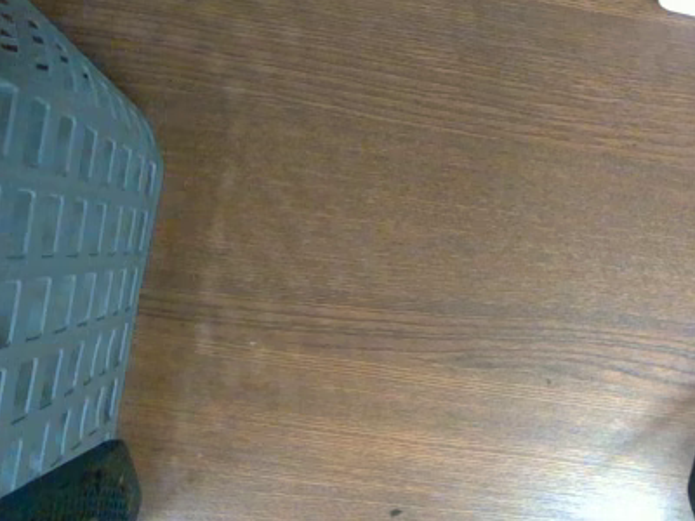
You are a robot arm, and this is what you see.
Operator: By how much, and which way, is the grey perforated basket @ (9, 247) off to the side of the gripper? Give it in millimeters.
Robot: Left by 160 mm.
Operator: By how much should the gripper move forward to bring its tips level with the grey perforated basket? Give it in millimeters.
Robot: Approx. 128 mm.
